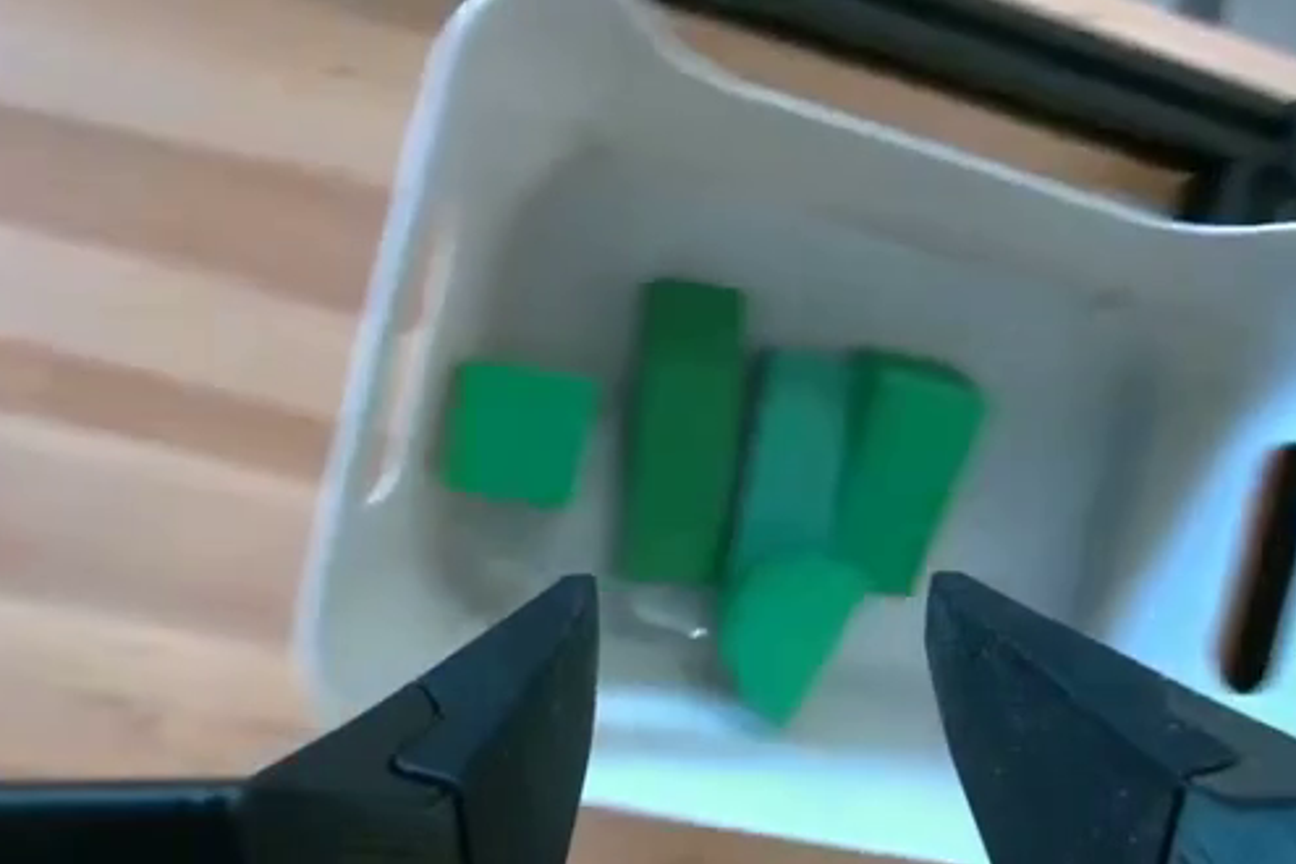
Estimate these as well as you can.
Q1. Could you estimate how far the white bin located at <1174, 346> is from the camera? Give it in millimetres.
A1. 216

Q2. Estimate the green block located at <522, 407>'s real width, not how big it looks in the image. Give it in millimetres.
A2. 32

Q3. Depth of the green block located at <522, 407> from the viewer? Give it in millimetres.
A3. 195

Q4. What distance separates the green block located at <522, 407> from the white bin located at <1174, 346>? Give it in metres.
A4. 0.165

